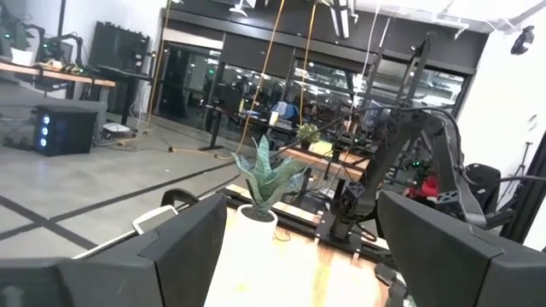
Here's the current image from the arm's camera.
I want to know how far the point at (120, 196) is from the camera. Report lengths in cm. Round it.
Depth: 272 cm.
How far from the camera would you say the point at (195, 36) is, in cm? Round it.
Maybe 484 cm.
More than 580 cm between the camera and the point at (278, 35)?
nope
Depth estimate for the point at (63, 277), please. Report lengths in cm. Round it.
The camera is 4 cm from the point at (63, 277).
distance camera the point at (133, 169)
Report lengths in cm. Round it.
It's 348 cm away.
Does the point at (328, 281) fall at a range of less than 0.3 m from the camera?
nope
